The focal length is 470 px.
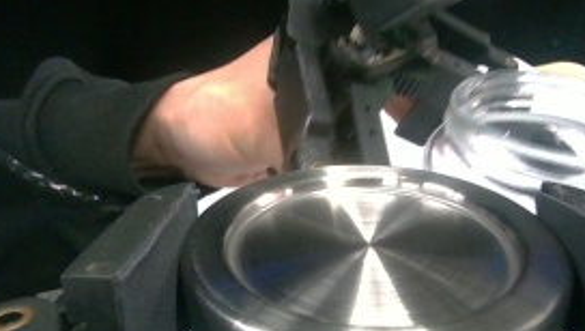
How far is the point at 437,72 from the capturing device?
18.2cm

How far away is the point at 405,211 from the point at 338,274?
0.065 feet

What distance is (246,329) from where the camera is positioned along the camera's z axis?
0.207ft

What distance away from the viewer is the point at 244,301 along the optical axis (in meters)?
0.067

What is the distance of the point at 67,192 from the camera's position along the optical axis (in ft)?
0.801

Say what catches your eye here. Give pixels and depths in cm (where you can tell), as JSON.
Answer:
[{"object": "jar", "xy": [551, 130]}, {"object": "lid", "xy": [375, 291], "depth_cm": 7.4}]

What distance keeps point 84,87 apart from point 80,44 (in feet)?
1.750

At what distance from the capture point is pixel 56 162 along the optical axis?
244 millimetres

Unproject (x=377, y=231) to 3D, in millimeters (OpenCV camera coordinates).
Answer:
(16, 12, 86)

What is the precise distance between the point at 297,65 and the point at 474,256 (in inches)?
3.73

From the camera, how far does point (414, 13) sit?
14.8 cm

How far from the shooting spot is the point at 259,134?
0.639ft

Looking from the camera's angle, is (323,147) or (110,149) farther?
(110,149)

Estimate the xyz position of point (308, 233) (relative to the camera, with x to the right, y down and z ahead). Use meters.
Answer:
(0.003, 0.013, 0.087)

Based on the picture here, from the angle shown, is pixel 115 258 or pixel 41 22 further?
pixel 41 22

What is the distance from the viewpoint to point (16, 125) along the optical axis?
253 mm

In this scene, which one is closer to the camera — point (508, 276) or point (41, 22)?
point (508, 276)

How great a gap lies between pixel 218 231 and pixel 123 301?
24 mm
